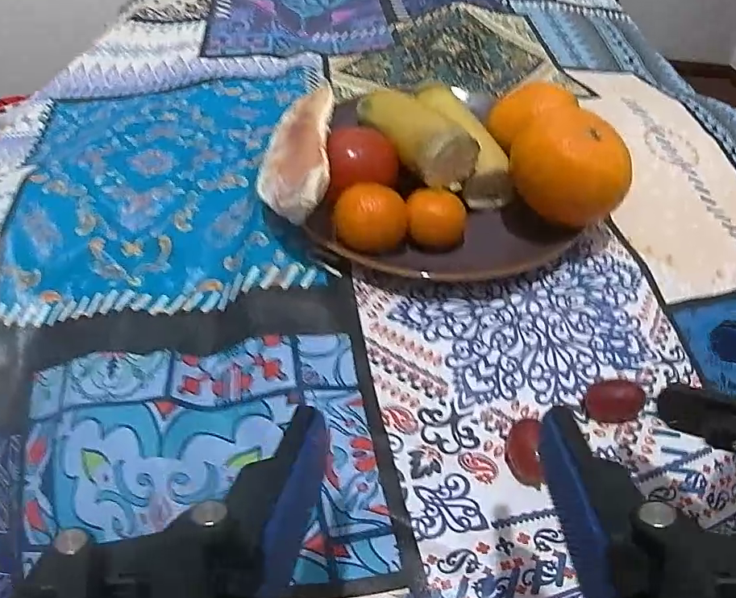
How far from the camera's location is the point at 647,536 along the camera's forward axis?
0.209 feet

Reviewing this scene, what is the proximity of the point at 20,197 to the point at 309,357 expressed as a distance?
0.225 metres

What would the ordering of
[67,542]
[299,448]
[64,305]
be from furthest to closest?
1. [64,305]
2. [299,448]
3. [67,542]

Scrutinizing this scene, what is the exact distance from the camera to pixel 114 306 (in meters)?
0.245

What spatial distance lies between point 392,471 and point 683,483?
130 millimetres

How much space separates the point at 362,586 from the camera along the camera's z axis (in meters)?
0.162

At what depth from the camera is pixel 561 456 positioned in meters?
0.095

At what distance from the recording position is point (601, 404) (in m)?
0.199

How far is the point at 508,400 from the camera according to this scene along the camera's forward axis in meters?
0.214

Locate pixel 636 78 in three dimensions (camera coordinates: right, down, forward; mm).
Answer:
(275, -235, 429)

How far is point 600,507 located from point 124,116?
41.1cm

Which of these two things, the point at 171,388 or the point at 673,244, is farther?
the point at 673,244

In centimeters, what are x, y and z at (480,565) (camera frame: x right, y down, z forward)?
(3.9, 10.0, 16.3)

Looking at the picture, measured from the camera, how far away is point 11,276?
0.240 metres

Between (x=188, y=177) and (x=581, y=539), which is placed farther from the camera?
(x=188, y=177)

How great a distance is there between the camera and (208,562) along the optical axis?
6.9 centimetres

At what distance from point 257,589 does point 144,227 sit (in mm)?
256
